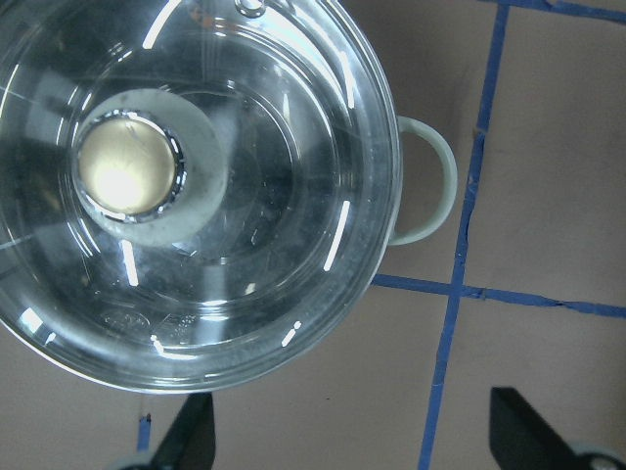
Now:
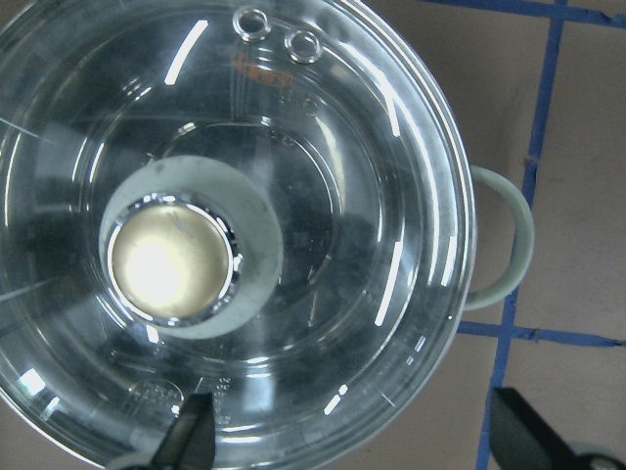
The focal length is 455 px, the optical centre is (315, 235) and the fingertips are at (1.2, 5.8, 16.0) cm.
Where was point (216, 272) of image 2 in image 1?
[163, 176]
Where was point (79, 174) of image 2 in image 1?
[67, 121]
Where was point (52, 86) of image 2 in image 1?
[43, 37]
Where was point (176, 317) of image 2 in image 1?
[129, 213]
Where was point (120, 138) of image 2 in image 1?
[106, 94]
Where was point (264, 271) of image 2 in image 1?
[211, 189]
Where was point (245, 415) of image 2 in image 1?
[204, 339]
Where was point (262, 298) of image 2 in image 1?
[209, 212]
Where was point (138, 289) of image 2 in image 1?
[98, 187]
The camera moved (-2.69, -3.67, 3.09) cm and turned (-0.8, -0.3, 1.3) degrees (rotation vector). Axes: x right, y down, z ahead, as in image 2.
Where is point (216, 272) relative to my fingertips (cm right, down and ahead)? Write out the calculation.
Match in image 1: (163, 176)
Lens distortion: small
Without the rotation = (163, 176) rotated by (0.8, 0.3, -1.3) degrees = (164, 173)
Parallax in y = 173 − 272 = -99 px
Pixels from centre = 173 − 235 = -62 px
Depth = (focal length × move down − pixels from centre × move ahead) / parallax = (455 × (-3.67) − (-62) × 3.09) / (-99) = (-1669.85 − (-191.58)) / (-99) = -1478.27 / (-99) = 14.9 cm
Right of the camera = (x − centre x) × depth / focal length = (216 − 315) × 14.9 / 455 = -3.2 cm
Down from the camera = (y − centre y) × depth / focal length = (272 − 235) × 14.9 / 455 = 1.2 cm
From the fingertips = (right, down, depth) − fingertips = (-3.2, 1.2, 14.9) − (1.2, 5.8, 16.0) = (-4.4, -4.6, -1.1) cm
Between the fingers? no
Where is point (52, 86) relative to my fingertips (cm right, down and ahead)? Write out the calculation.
Match in image 1: (43, 37)
Lens distortion: small
Without the rotation = (43, 37) rotated by (0.8, 0.3, -1.3) degrees = (40, 36)
Parallax in y = 36 − 86 = -50 px
Pixels from centre = 36 − 235 = -199 px
Depth = (focal length × move down − pixels from centre × move ahead) / parallax = (455 × (-3.67) − (-199) × 3.09) / (-50) = (-1669.85 − (-614.91)) / (-50) = -1054.94 / (-50) = 21.1 cm
Right of the camera = (x − centre x) × depth / focal length = (52 − 315) × 21.1 / 455 = -12.2 cm
Down from the camera = (y − centre y) × depth / focal length = (86 − 235) × 21.1 / 455 = -6.9 cm
From the fingertips = (right, down, depth) − fingertips = (-12.2, -6.9, 21.1) − (1.2, 5.8, 16.0) = (-13.4, -12.7, 5.1) cm
Between the fingers? no
